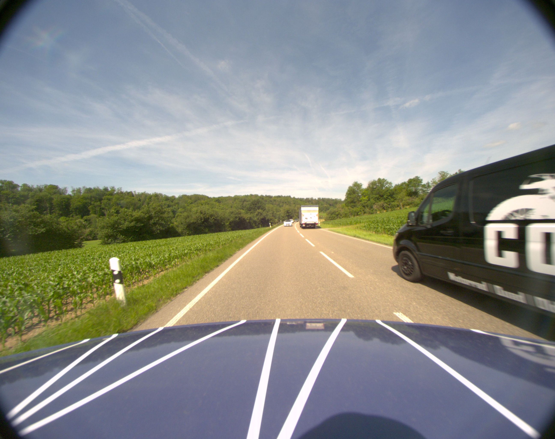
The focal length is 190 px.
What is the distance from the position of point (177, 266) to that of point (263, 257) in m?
4.45

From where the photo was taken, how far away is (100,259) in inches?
612

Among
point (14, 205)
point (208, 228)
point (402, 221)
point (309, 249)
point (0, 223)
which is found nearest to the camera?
point (309, 249)

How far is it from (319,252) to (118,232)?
5329 cm

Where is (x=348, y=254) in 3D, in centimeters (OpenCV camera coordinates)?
(320, 150, 897)

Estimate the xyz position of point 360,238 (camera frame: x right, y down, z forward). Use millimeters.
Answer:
(6116, 1253, 14610)

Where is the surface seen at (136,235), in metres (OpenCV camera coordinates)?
(-35.05, 3.32, 47.92)

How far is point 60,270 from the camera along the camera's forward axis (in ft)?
36.6

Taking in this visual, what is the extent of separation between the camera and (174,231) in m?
58.8

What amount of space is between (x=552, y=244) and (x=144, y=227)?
2394 inches

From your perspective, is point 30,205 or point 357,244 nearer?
point 357,244

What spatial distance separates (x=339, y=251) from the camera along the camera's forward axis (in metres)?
9.69

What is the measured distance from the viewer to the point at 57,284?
274 inches

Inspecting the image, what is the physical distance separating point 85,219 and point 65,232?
3658mm

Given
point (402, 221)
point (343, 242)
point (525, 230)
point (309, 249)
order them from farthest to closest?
point (402, 221)
point (343, 242)
point (309, 249)
point (525, 230)

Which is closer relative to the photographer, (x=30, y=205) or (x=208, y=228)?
(x=30, y=205)

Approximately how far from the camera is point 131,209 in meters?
48.3

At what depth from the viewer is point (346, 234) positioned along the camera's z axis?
59.9ft

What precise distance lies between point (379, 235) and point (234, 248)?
12.0 metres

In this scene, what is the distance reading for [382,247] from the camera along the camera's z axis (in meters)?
10.7

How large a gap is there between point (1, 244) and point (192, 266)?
4506 cm

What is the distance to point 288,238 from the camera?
55.6ft

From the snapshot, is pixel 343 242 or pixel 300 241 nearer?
pixel 343 242
